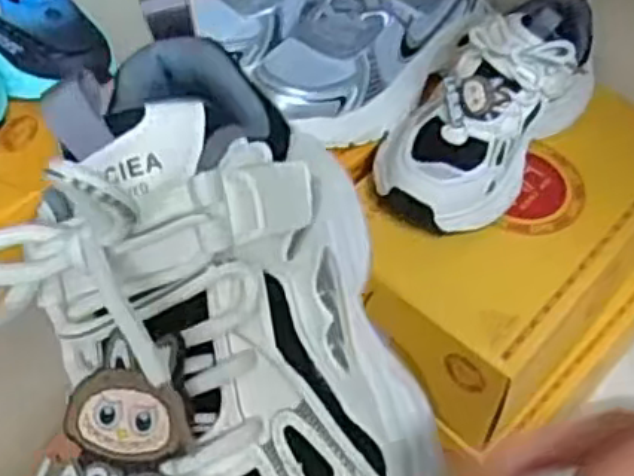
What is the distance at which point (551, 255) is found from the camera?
65.2 cm

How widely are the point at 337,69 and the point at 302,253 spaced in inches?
17.11

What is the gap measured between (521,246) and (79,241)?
19.20 inches

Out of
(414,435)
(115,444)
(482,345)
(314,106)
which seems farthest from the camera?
(314,106)

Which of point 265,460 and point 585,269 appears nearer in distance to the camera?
point 265,460

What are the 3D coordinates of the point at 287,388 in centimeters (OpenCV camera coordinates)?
(-0.8, 4.0, 23.1)

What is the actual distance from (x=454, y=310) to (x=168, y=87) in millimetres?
358

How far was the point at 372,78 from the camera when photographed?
682mm

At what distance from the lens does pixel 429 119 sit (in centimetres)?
64.7

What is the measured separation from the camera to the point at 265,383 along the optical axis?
227 mm

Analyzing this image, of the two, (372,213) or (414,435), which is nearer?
(414,435)

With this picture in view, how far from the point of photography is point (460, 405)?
0.64 metres

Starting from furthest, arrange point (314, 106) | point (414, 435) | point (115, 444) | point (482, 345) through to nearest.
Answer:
point (314, 106)
point (482, 345)
point (414, 435)
point (115, 444)

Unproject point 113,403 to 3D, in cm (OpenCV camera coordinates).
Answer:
(-5.0, 4.1, 21.3)

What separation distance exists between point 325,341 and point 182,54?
4.48 inches

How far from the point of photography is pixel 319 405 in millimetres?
235

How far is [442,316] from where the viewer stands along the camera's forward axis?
0.61 meters

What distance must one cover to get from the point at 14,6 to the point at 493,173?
0.39 m

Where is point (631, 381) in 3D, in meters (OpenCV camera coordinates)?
(0.335, 0.153, 0.924)

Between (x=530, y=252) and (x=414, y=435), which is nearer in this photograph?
(x=414, y=435)

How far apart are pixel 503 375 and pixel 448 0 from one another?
30.7cm

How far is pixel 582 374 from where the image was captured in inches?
29.58

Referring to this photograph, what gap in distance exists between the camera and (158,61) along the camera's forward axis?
0.982ft
